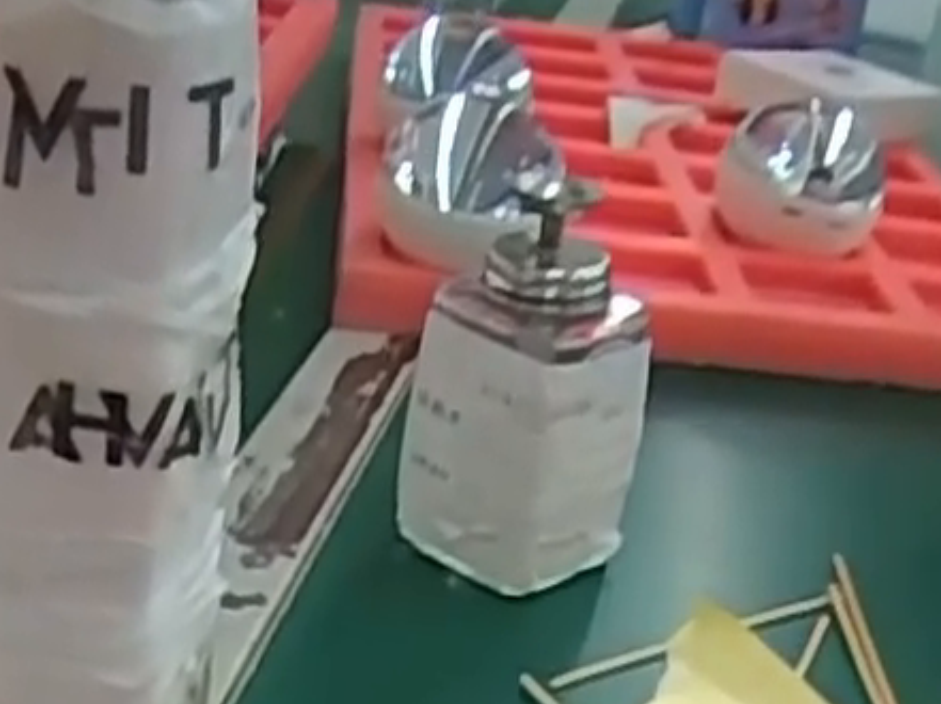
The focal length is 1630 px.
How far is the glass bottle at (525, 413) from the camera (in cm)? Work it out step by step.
Opposite edges: (571, 176), (489, 590)
True span ≈ 12.8 cm
Span in the image = √((571 − 489)² + (590 − 176)²) = 422 px
Depth = focal length × true span / span in the image = 1630 × 12.8 / 422 = 49.4 cm
